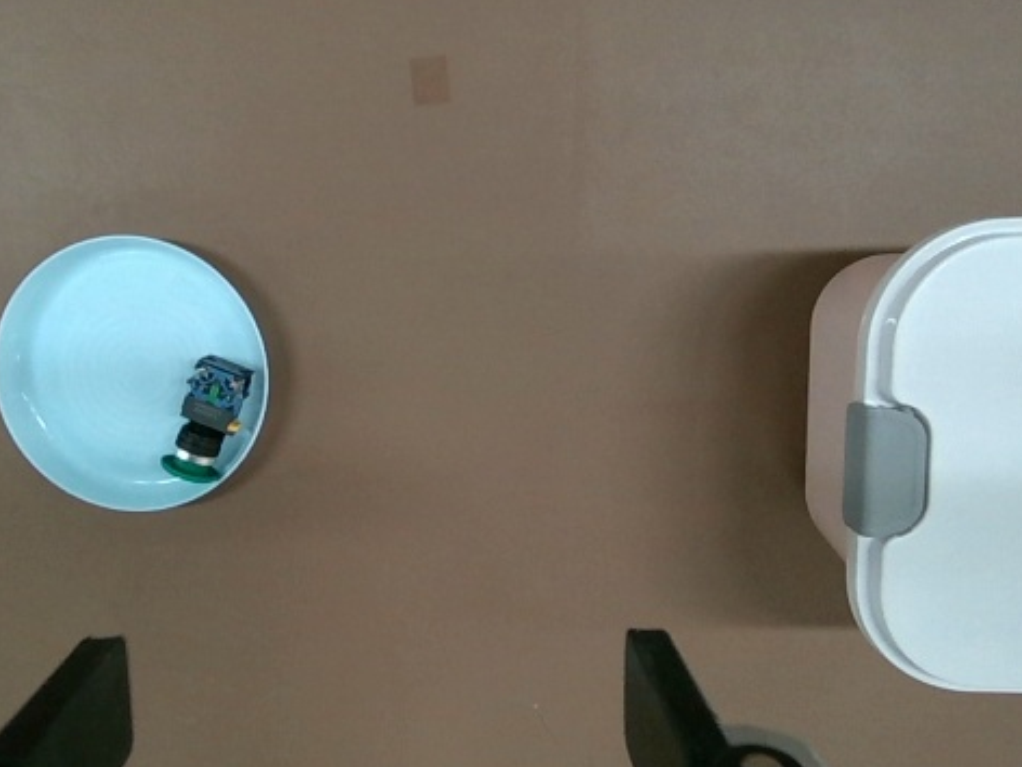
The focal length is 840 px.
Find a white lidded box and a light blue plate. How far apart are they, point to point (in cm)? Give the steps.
White lidded box: pixel (1014, 449), depth ~ 40.0 cm
Light blue plate: pixel (94, 362), depth ~ 56.8 cm
Gap in the image plane ~ 51.1 cm
Depth gap = 56.8 - 40.0 = 16.8 cm
Straight-line distance = sqrt(gap in the image plane**2 + depth gap**2) = sqrt(51.1**2 + 16.8**2) = 53.8 cm
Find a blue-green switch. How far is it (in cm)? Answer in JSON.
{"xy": [208, 419], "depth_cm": 54.1}
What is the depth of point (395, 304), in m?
0.56
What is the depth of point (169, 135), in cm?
55.0
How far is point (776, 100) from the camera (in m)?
0.53
